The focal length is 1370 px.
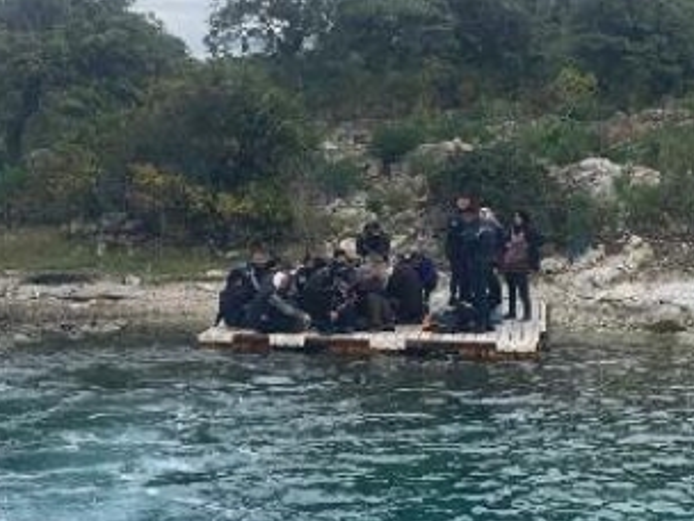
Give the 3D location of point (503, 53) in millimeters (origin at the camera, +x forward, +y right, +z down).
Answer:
(61495, 6979, -9223)

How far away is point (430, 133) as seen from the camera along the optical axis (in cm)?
4959

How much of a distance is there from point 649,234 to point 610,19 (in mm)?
19789

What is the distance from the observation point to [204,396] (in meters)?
24.8

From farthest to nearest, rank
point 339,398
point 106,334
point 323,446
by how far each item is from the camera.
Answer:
1. point 106,334
2. point 339,398
3. point 323,446

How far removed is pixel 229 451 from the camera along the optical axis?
67.6ft

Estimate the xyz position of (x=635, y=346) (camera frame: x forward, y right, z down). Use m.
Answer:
(30.51, 6.40, 1.90)

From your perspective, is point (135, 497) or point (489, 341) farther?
point (489, 341)

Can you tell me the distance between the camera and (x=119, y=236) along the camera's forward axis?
4534 centimetres

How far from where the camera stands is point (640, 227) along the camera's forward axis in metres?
39.6

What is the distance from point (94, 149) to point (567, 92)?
18671 mm

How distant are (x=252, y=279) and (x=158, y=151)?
15426 millimetres

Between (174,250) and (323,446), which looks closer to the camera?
(323,446)

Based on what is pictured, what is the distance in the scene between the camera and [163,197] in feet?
143

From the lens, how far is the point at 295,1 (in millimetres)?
65041

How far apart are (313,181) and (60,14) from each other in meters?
26.8

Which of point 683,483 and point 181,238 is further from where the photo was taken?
point 181,238

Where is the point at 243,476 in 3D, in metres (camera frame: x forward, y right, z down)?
(19.10, -1.45, 3.00)

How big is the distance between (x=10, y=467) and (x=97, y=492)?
1.93m

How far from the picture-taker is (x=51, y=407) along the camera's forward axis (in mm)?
23875

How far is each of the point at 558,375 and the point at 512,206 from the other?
1360cm

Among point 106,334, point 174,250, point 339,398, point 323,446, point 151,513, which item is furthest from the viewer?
point 174,250

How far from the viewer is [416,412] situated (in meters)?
23.5
